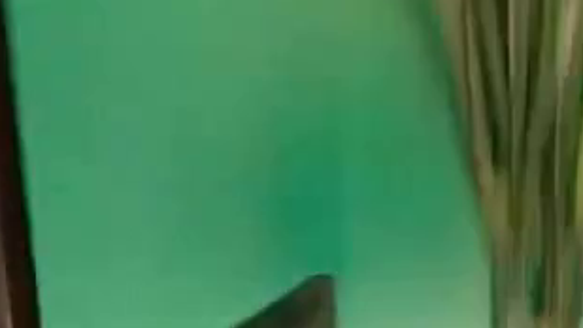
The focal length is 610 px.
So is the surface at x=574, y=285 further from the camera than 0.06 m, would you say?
yes
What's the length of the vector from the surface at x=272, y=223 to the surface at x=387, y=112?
0.031 m
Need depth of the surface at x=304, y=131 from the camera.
0.116 m
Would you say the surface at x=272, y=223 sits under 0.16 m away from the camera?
yes
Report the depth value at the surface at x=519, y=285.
0.111 m
